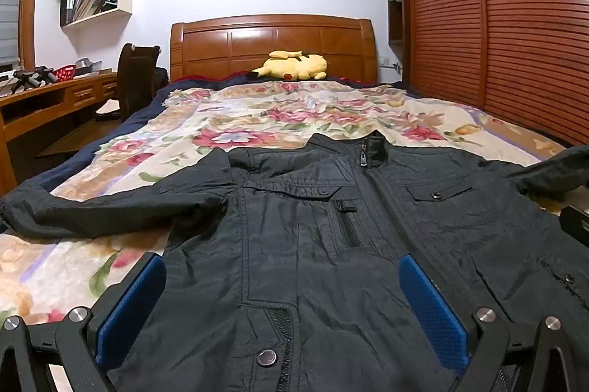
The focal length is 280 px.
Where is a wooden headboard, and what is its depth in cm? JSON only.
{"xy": [221, 47], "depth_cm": 165.2}
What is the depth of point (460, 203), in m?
0.344
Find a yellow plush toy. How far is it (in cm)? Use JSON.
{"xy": [284, 65], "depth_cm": 156.2}
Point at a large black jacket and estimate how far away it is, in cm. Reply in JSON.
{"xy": [271, 257], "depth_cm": 26.4}
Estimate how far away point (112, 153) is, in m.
0.626
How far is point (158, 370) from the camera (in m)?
0.141
